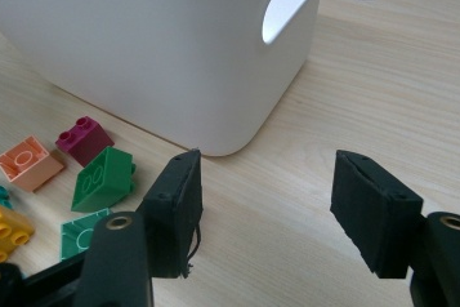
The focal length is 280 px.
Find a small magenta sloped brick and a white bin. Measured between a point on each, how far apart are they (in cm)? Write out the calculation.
Small magenta sloped brick: at (83, 142), depth ≈ 21.7 cm
White bin: at (186, 63), depth ≈ 14.2 cm
Gap across the image ≈ 10.3 cm
Depth gap = 21.7 − 14.2 = 7.5 cm
Straight-line distance = √(gap across the image² + depth gap²) = √(10.3² + 7.5²) = 12.7 cm
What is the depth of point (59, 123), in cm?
26.3
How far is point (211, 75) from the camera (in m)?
0.149
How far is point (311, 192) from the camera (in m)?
0.205
